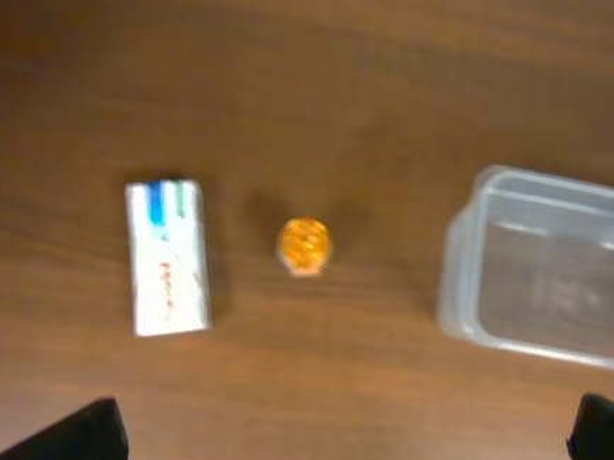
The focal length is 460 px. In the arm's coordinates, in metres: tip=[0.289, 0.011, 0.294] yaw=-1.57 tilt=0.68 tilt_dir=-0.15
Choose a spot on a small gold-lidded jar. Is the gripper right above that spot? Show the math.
Small gold-lidded jar: at (305, 244)
Where the gripper would land: (307, 374)
Offset right in the picture: about -0.006 m
Offset up in the picture: about 0.100 m
Picture right, in the arm's axes = (cos(yaw), sin(yaw)) = (cos(-1.57), sin(-1.57)) = (0.001, -1.000)
Picture up, in the arm's axes = (-sin(yaw), cos(yaw)) = (1.000, 0.001)
Move = offset right * picture right + offset up * picture up = -0.006 * (0.001, -1.000) + 0.100 * (1.000, 0.001) = (0.100, 0.006) m
New position = tip + move = (0.289, 0.011) + (0.100, 0.006) = (0.389, 0.017) m
Length of the move = sqrt(0.100^2 + 0.006^2) = 0.100 m
Lined up (within 0.02 m)? 0.100 >= 0.02, so no
